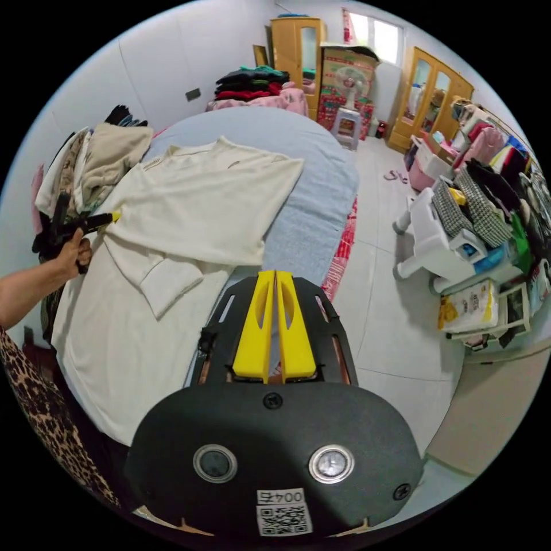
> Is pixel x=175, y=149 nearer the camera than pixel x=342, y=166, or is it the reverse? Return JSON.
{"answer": "pixel x=342, y=166"}
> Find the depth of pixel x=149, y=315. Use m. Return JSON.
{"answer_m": 0.193}
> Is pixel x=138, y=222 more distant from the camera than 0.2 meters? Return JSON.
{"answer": true}
